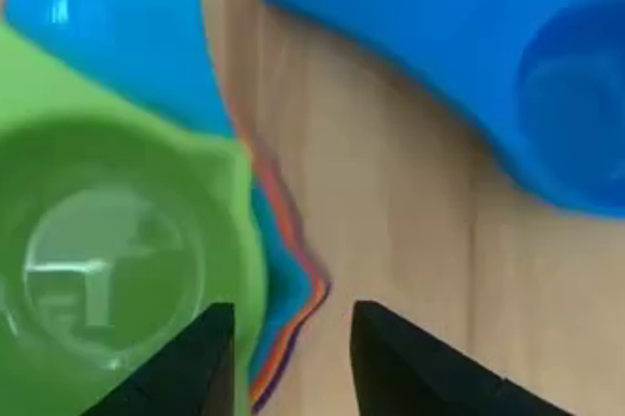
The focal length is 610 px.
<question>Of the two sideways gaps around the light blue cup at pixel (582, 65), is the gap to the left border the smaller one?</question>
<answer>no</answer>
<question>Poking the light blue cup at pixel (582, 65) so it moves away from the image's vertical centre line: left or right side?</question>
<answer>left</answer>
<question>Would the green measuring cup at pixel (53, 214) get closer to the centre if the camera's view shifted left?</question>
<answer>yes</answer>
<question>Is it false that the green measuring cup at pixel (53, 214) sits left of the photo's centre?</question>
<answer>no</answer>
